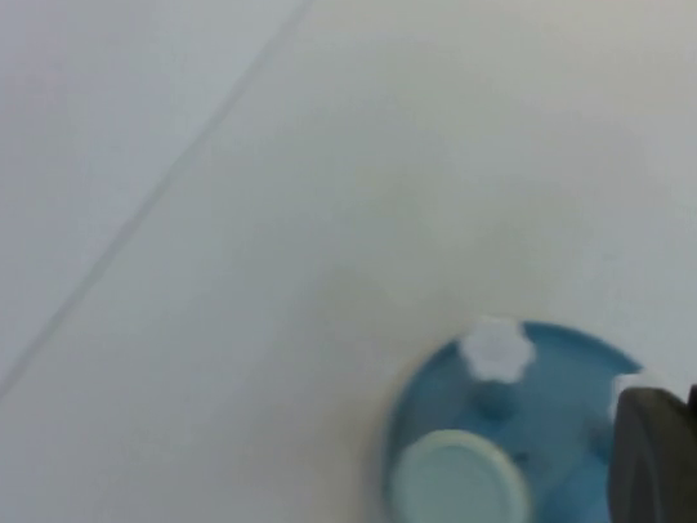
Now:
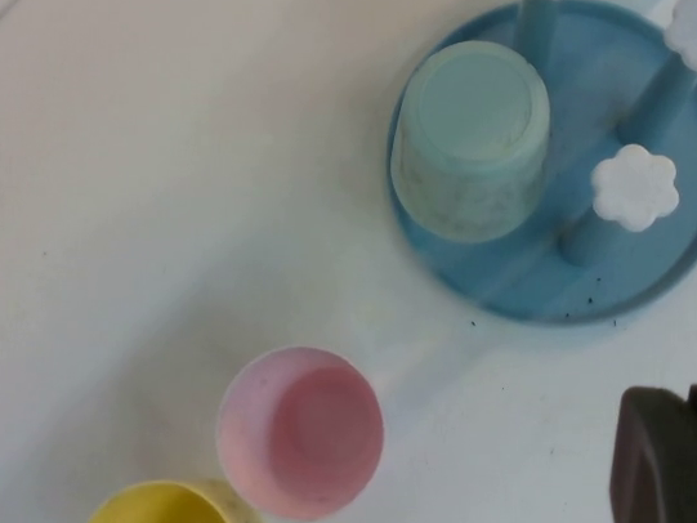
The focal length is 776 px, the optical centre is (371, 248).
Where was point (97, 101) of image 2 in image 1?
[63, 453]
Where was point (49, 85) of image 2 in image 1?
[17, 442]
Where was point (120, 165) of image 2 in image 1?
[87, 518]
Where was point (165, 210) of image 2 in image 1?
out of view
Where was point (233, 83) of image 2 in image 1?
[194, 421]
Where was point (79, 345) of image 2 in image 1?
out of view
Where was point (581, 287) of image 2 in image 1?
out of view
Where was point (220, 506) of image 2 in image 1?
out of view
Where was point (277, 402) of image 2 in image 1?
out of view
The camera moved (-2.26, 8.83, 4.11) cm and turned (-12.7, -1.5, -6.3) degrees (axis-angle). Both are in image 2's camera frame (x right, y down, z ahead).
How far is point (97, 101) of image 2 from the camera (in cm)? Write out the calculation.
In image 1: (63, 453)
Lens distortion: small
Without the rotation = (63, 453) rotated by (12.7, 1.5, 6.3) degrees = (84, 243)
Shift in y = 243 - 101 = 142 px
Pixels from centre = 243 - 248 = -5 px
Depth = (focal length · move down - pixels from centre · move ahead) / shift = (776 · 8.83 - (-5) · 4.11) / 142 = (6852.08 - (-20.55)) / 142 = 6872.63 / 142 = 48.4 cm
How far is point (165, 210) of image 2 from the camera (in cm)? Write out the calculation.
In image 1: out of view, so can't triangulate
Estimated depth ≈ 47.3 cm
